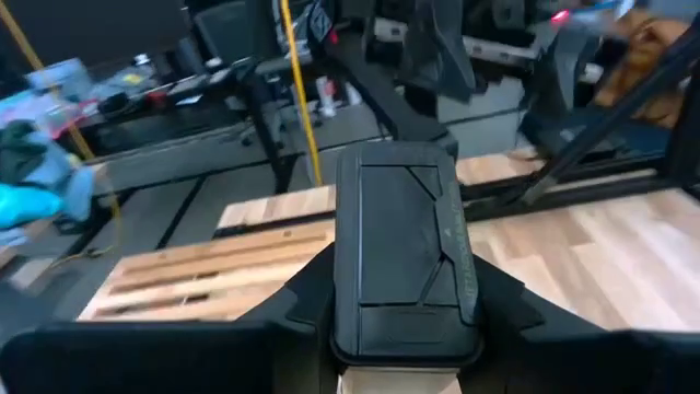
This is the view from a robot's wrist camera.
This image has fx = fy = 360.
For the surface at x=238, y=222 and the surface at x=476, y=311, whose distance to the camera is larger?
The surface at x=238, y=222.
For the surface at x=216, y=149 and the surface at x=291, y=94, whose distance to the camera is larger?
The surface at x=216, y=149.
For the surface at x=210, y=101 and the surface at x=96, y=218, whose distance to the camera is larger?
The surface at x=96, y=218.
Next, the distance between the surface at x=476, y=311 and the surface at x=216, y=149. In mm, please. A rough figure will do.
Approx. 3293 mm.
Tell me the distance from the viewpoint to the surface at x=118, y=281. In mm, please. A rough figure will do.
Approx. 356 mm.
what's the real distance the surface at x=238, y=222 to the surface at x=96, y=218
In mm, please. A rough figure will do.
Approx. 2493 mm.
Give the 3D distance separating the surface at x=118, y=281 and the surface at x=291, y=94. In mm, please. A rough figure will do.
Approx. 687 mm.
